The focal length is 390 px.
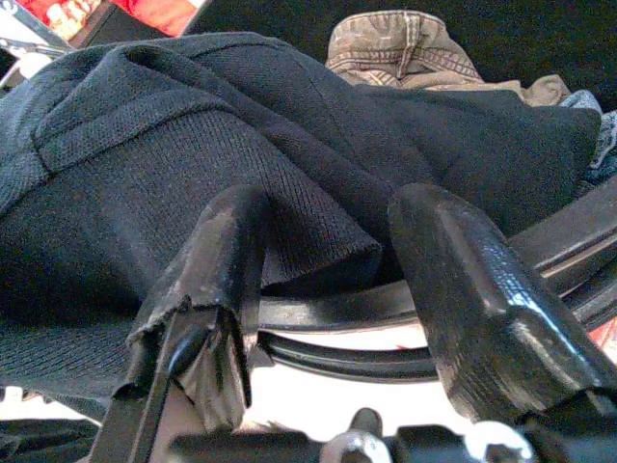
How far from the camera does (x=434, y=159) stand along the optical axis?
14.9 cm

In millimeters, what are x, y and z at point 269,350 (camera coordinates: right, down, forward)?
(-15, 48, 151)

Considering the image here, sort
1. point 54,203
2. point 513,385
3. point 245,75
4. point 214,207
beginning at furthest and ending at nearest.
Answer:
1. point 245,75
2. point 54,203
3. point 214,207
4. point 513,385

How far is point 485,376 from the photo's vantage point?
0.199 feet

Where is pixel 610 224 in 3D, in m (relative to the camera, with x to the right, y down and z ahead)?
(0.067, 0.000, 0.086)

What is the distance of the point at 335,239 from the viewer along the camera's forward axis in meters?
0.106

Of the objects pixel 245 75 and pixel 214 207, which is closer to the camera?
pixel 214 207

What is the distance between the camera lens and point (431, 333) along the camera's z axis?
0.261ft

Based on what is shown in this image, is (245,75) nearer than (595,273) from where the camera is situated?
No

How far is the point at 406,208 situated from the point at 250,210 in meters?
0.035

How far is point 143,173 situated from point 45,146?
0.029m

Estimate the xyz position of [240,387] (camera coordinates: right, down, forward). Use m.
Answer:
(-0.012, 0.029, 0.069)

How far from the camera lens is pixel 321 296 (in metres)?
0.115

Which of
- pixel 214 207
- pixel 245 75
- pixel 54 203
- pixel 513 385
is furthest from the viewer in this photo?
pixel 245 75

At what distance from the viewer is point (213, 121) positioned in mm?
112

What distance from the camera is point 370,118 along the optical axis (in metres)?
0.145

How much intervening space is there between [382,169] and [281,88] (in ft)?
0.158

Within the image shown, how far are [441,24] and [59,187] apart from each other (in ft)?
1.017

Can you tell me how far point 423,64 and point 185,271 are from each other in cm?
31.3

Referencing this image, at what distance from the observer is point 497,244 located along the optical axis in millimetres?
64

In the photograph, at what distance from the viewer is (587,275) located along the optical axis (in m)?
0.104

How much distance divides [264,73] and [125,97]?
53 mm

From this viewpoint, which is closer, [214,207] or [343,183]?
[214,207]
